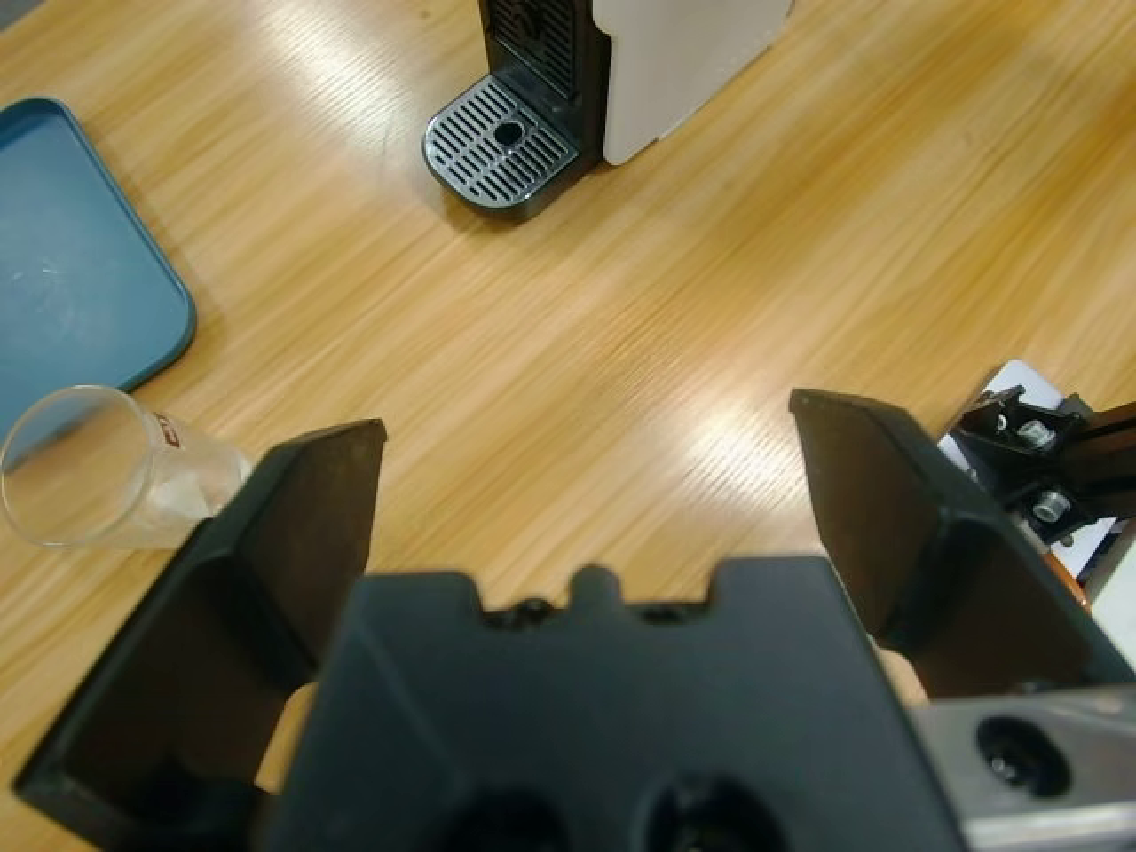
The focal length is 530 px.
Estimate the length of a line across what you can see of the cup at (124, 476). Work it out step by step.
Physical span ≈ 6.8 cm
Edges: (123, 545), (126, 394)
Apparent span = √((126 - 123)² + (545 - 394)²) = 151 px
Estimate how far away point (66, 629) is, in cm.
28.8
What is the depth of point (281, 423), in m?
0.32
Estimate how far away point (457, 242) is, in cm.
34.4
